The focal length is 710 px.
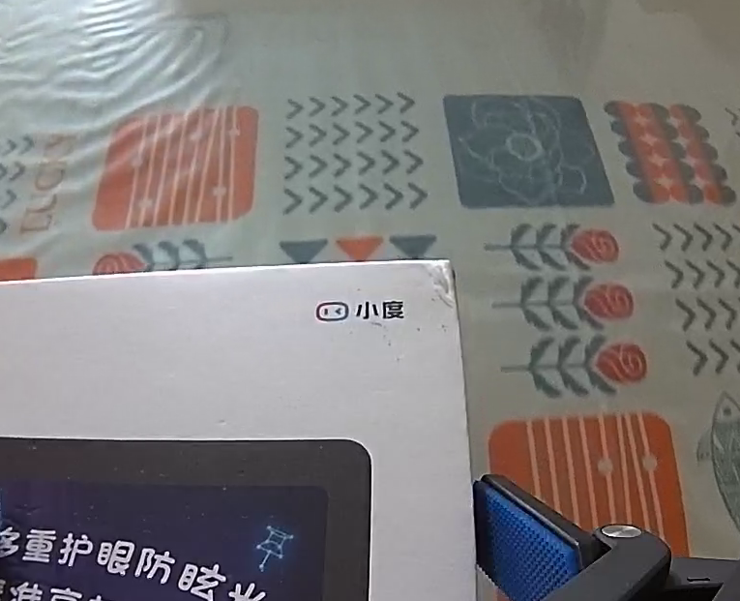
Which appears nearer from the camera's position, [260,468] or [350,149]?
[260,468]

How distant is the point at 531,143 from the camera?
1.502 feet

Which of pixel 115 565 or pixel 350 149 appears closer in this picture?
pixel 115 565

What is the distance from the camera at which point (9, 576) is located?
0.113 meters

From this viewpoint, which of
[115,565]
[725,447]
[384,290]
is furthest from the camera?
[725,447]

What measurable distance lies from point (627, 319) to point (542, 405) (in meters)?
0.075

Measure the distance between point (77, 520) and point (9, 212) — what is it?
366mm

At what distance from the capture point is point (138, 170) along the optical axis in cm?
44.2

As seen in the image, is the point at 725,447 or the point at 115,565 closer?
the point at 115,565

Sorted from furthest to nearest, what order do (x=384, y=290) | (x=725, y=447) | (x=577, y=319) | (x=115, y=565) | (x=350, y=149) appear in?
(x=350, y=149) → (x=577, y=319) → (x=725, y=447) → (x=384, y=290) → (x=115, y=565)

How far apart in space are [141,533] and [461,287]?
11.57 inches

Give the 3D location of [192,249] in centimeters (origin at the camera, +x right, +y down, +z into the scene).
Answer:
(-10.1, -3.0, 40.7)

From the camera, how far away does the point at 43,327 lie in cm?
14.5

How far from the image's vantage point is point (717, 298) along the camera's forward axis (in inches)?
15.53

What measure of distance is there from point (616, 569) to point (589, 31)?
1.736ft

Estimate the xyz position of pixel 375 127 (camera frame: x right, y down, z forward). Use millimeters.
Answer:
(6, -112, 462)

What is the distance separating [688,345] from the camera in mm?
377

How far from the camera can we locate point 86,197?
1.409ft

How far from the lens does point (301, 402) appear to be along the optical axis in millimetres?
133

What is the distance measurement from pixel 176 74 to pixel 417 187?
0.659 ft

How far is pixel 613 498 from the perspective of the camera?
0.331m

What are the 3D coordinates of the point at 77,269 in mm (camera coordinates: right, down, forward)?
(-169, -19, 399)
